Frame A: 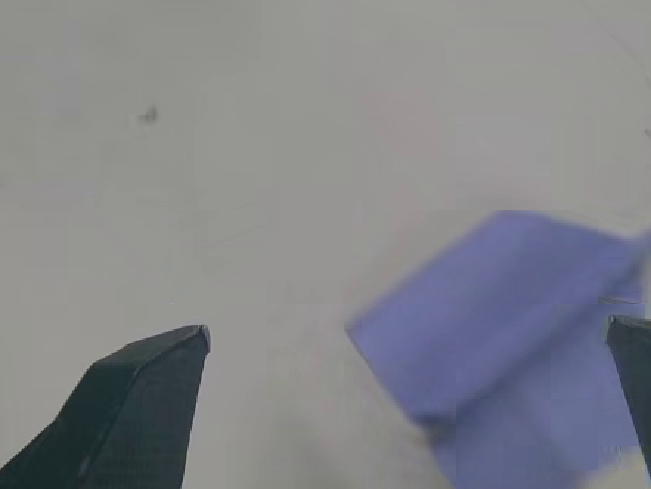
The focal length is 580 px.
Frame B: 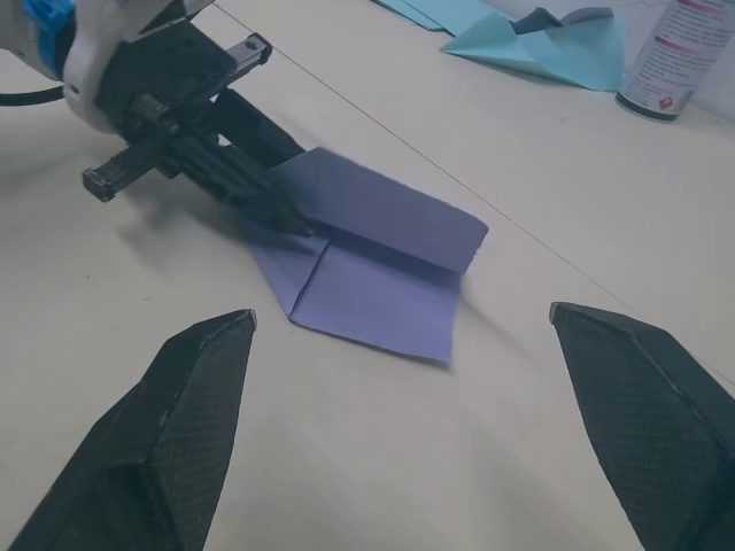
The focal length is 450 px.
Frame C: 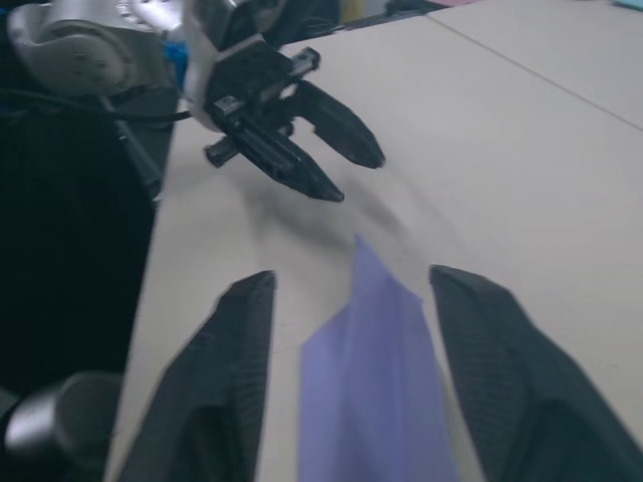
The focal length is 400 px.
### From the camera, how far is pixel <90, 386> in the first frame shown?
Depth: 2.8 in.

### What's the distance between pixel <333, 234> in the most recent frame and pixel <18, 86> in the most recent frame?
The distance is about 10.2 in.

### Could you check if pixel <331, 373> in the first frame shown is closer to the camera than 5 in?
no

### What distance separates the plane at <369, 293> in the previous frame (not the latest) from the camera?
I'd say 8.3 in.

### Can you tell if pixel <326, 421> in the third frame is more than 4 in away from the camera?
yes

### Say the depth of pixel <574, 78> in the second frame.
Around 18.6 in.

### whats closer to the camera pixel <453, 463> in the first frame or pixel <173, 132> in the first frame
It looks like pixel <453, 463> in the first frame is nearer.

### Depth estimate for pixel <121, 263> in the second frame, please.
I'd say 7.9 in.

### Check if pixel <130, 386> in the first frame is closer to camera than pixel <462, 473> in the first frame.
yes

